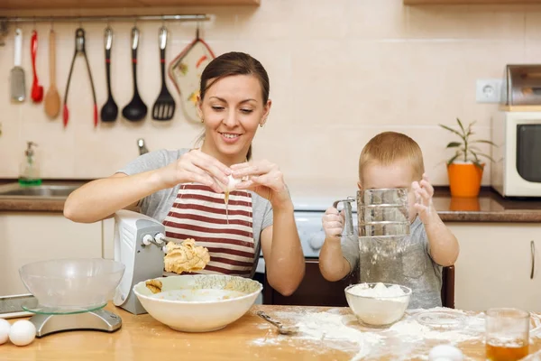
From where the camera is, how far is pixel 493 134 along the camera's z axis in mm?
2723

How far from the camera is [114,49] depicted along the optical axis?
2.91 m

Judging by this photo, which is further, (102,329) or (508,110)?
(508,110)

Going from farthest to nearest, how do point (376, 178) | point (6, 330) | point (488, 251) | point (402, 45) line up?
point (402, 45) > point (488, 251) > point (376, 178) > point (6, 330)

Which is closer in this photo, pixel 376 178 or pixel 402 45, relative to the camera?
pixel 376 178

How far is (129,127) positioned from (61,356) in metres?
1.86

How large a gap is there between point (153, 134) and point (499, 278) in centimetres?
151

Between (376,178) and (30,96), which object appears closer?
(376,178)

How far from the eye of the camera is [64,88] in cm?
295

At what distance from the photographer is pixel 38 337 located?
1251 millimetres

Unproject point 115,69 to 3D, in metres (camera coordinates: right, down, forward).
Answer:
(-0.66, -0.47, 2.92)

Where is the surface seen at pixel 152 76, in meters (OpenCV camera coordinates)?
(-0.50, -0.44, 2.90)

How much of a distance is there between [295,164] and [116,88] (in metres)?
0.83

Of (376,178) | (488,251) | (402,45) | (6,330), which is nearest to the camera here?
(6,330)

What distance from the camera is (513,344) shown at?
1.10m

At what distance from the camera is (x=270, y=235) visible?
1785 millimetres

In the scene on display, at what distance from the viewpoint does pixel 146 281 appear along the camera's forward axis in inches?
55.6

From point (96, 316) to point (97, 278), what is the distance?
0.28 feet

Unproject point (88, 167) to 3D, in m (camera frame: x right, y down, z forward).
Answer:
(-0.78, -0.06, 2.95)

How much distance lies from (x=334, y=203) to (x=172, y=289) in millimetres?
392

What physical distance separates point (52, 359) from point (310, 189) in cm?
158

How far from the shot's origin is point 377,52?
280cm

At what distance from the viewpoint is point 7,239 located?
7.91 feet
